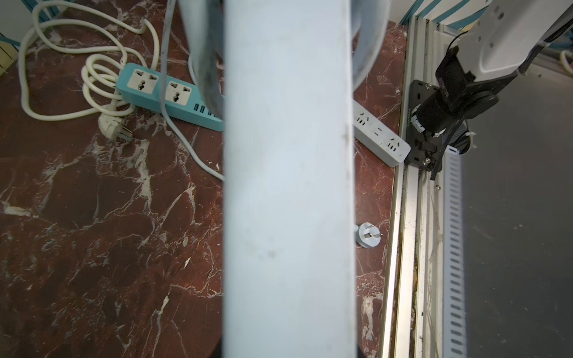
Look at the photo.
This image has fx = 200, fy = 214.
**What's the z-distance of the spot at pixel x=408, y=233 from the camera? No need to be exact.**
Its depth is about 35 centimetres.

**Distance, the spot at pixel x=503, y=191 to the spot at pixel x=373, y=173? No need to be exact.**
I get 27 centimetres.

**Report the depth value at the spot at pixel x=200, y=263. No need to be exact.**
It's roughly 29 centimetres from the lens.

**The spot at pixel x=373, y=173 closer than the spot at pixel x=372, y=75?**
Yes.

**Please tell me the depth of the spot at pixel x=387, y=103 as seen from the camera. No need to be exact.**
Roughly 43 centimetres from the viewpoint.

